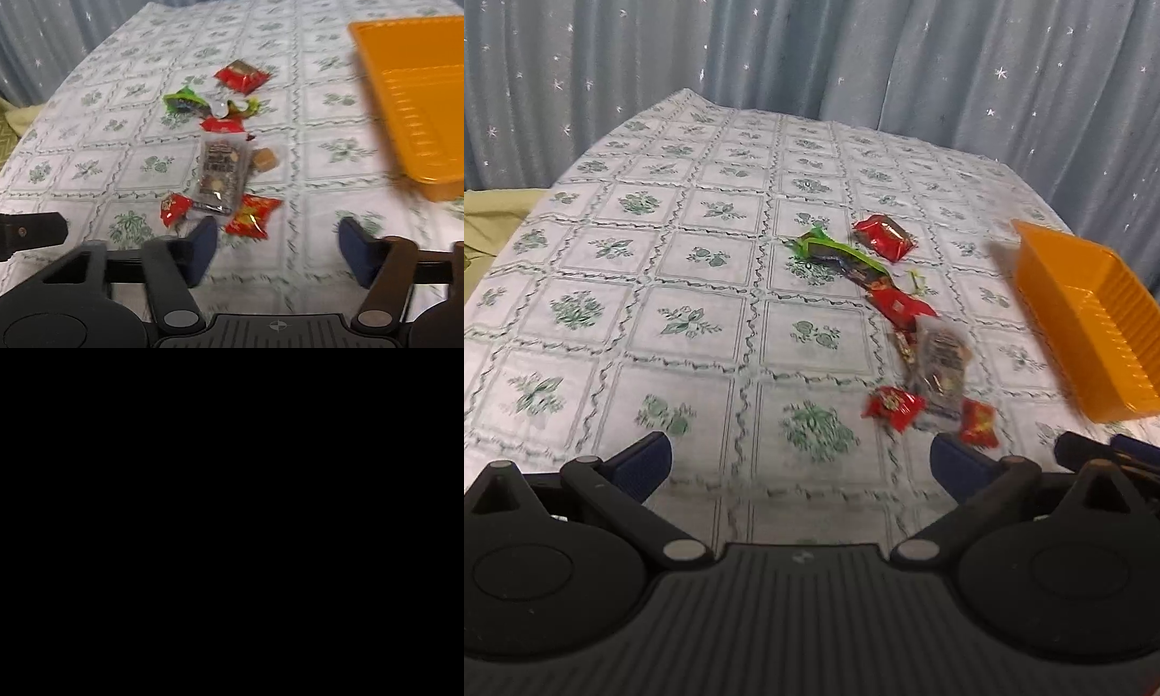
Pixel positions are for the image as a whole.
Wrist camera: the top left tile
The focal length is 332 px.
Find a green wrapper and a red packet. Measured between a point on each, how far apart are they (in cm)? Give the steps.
Green wrapper: at (185, 102), depth: about 39.4 cm
Red packet: at (242, 75), depth: about 41.6 cm
Offset in the image plane: about 7.8 cm
Depth offset = 41.6 - 39.4 = 2.2 cm
Distance = sqrt(offset in the image plane^2 + depth offset^2) = sqrt(7.8^2 + 2.2^2) = 8.1 cm
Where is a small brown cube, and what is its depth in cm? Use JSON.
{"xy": [264, 158], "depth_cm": 31.4}
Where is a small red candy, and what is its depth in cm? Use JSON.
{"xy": [175, 207], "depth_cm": 26.9}
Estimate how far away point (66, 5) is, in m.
0.827
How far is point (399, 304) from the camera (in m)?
0.061
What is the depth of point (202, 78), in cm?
47.5
